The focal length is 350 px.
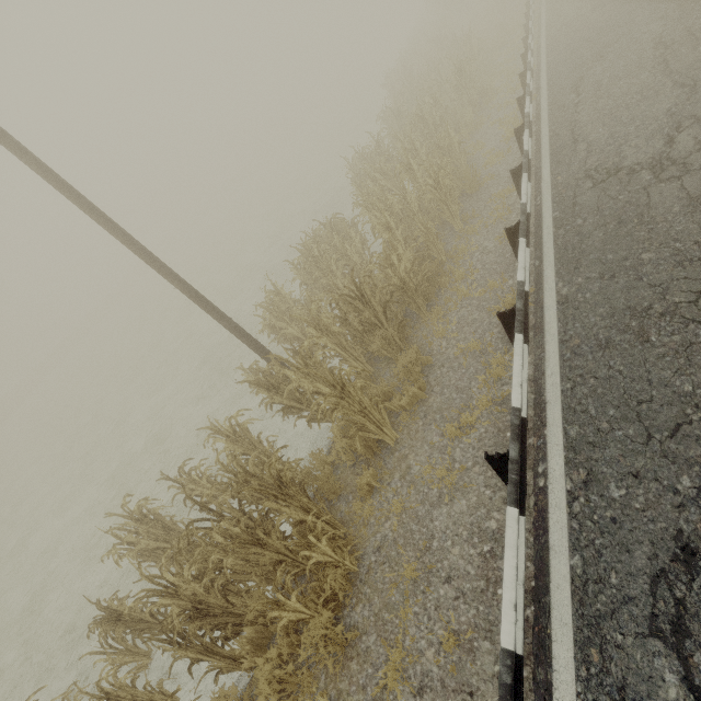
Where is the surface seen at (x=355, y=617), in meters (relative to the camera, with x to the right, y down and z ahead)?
(0.06, 3.22, 4.23)

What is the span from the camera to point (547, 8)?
16.5m

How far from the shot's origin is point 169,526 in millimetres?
6996

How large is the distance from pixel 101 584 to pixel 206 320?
41.9 ft

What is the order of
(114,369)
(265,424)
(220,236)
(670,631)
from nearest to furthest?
(670,631)
(265,424)
(114,369)
(220,236)

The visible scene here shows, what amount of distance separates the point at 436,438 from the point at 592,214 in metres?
4.66

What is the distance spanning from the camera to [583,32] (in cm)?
1156

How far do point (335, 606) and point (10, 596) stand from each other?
14232mm

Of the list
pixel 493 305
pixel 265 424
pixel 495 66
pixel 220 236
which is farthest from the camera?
pixel 220 236

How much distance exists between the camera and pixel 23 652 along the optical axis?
352 inches

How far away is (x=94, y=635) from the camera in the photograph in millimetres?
7641

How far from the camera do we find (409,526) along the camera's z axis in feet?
15.0

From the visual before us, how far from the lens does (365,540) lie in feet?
15.7

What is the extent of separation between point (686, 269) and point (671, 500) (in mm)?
2922

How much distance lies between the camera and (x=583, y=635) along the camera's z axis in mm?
2910

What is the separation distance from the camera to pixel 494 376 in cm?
511

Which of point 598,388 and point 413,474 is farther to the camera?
point 413,474

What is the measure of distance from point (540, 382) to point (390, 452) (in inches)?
93.8

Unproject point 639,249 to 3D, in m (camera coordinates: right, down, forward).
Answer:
(4.06, -1.42, 4.93)

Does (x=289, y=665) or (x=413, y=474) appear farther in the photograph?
(x=413, y=474)

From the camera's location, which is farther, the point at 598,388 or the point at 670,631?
the point at 598,388

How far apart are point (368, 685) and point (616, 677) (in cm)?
236

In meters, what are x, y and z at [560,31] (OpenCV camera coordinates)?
(7.85, -11.94, 13.11)
